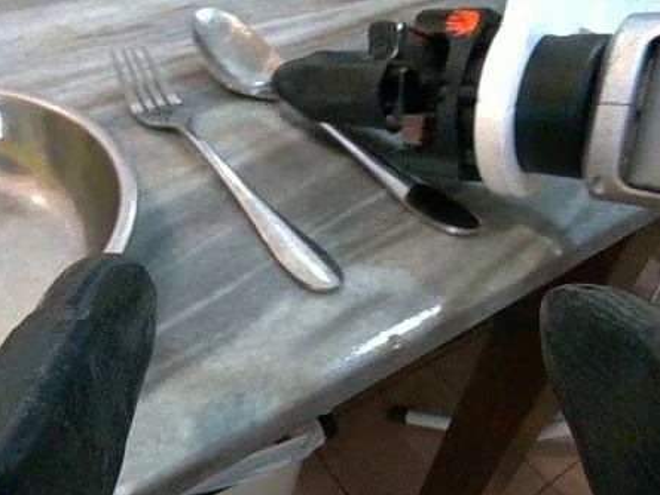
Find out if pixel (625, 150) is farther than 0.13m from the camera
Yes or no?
Yes

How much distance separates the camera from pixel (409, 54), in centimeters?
Around 22.5cm

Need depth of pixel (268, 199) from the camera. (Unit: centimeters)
Around 23.9cm

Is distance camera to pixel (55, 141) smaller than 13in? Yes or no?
Yes

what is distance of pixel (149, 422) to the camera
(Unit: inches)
Around 6.3in

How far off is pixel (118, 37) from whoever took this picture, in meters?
Around 0.338m

